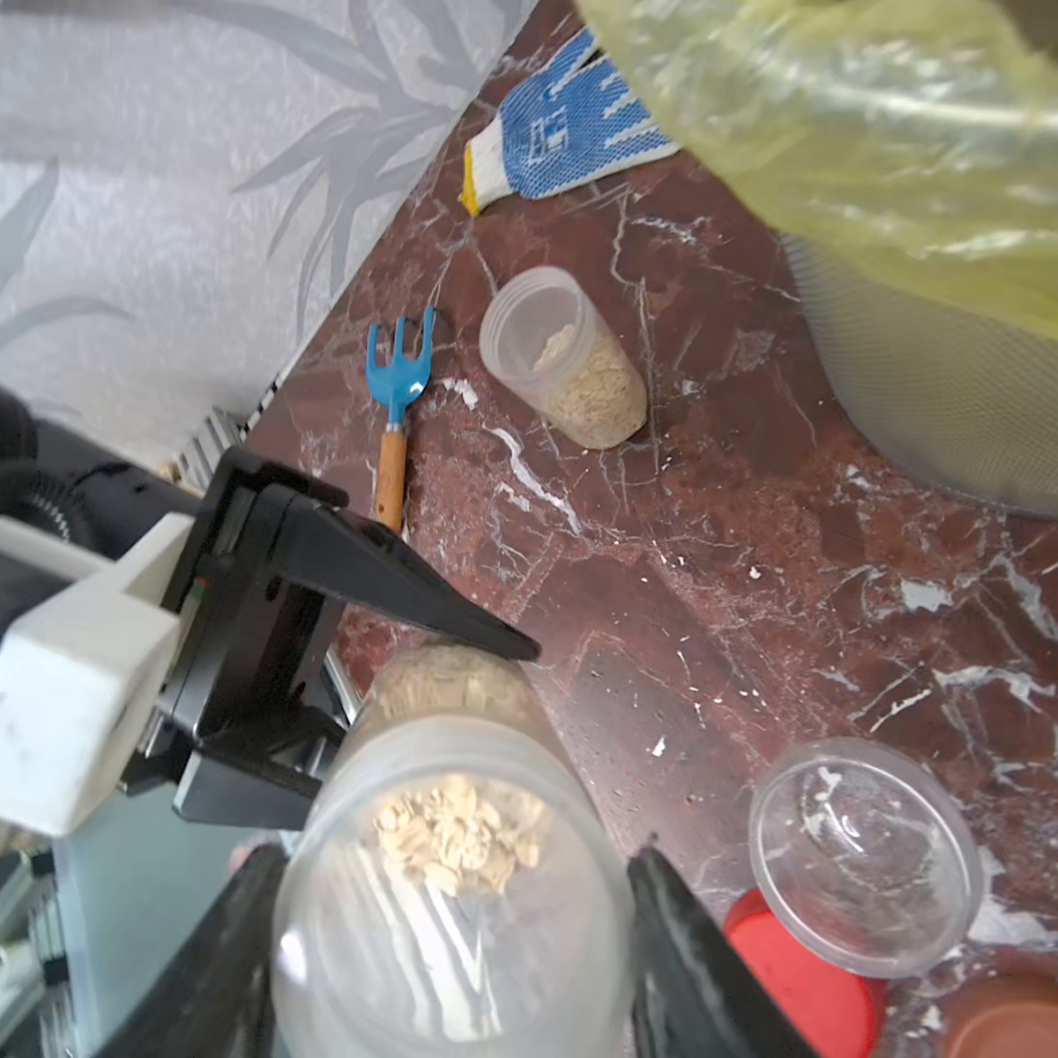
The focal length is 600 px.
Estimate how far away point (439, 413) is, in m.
0.524
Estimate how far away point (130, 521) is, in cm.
19.4
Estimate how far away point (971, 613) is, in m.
0.293
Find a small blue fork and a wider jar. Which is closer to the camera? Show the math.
Small blue fork: at (400, 380), depth ≈ 53.0 cm
Wider jar: at (553, 354), depth ≈ 34.3 cm
Compare the depths: 34.3 < 53.0
Closer: wider jar
